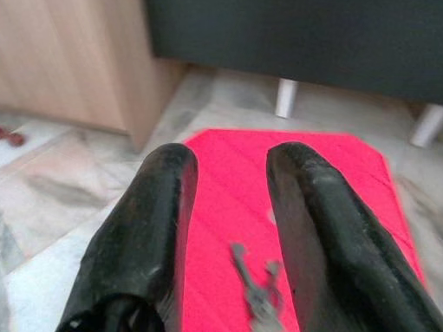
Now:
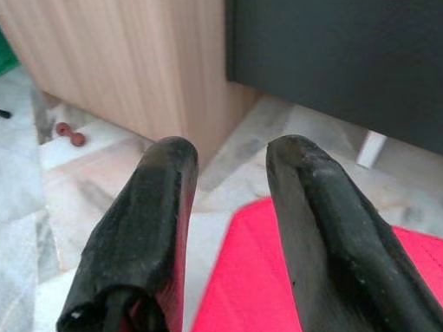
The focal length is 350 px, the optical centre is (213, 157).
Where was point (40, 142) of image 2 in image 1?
out of view
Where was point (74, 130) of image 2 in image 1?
[10, 132]
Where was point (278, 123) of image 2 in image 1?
[205, 94]
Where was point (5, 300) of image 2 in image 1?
out of view
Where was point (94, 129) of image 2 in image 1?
[31, 128]
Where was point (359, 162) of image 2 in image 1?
[278, 114]
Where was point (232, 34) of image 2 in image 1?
[151, 12]
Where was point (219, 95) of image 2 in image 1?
[148, 72]
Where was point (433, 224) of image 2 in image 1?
hidden
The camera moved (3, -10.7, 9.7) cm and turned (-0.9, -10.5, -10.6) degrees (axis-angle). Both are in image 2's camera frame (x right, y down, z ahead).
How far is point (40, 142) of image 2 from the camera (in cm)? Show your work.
Same point in image 1: out of view, so can't triangulate
Depth ≈ 105.6 cm
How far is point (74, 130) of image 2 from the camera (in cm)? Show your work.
Same point in image 1: (10, 132)
Lens distortion: small
Corrected for the turn = (10, 132) rotated by (0.9, 10.5, 10.6) degrees = (95, 100)
Disparity in y = 100 - 130 = -30 px
Pixels from centre = 100 - 157 = -57 px
Depth = (focal length × move down - pixels from centre × move ahead) / disparity = (350 × (-10.7) - (-57) × 9.7) / (-30) = (-3745 - (-552.9)) / (-30) = -3192.1 / (-30) = 106.4 cm
